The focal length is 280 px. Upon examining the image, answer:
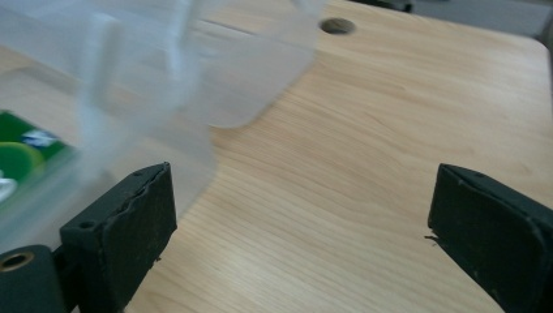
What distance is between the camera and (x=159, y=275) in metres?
0.182

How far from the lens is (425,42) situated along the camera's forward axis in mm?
369

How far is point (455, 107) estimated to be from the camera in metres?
0.286

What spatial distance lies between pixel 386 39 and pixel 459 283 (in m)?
0.307

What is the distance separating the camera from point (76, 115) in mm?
278

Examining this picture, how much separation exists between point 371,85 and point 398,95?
31 mm

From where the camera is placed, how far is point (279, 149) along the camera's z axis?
0.251 meters

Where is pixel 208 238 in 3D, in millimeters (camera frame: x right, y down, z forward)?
(-48, 58, 199)

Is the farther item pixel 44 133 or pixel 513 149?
pixel 513 149

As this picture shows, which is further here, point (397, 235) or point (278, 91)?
point (278, 91)

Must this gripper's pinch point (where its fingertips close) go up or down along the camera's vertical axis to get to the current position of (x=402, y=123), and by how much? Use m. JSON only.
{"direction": "up", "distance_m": 0.038}

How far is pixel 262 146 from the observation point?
25.3 cm

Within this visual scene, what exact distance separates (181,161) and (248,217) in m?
0.063

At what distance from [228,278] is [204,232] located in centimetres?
3.8

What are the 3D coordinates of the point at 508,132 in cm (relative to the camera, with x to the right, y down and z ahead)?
(21.7, -2.2, 26.3)

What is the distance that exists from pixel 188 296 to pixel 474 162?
24.6cm

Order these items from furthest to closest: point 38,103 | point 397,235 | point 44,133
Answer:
point 38,103, point 397,235, point 44,133

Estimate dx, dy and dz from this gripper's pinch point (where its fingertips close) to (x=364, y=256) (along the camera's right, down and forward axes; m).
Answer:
(0.050, 0.060, 0.077)

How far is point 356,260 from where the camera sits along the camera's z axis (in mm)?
188

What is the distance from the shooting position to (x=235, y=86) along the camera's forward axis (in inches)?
9.60

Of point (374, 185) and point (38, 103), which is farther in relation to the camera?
point (38, 103)

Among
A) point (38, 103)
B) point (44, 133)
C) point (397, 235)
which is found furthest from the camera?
point (38, 103)

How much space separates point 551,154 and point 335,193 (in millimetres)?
196

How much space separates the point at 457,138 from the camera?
10.14 inches

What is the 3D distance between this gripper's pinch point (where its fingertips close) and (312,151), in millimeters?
139

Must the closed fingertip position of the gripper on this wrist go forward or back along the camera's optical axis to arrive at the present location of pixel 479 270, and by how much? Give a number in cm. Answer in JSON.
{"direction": "back", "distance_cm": 3.9}

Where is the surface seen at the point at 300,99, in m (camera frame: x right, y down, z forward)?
(0.025, -0.058, 0.294)
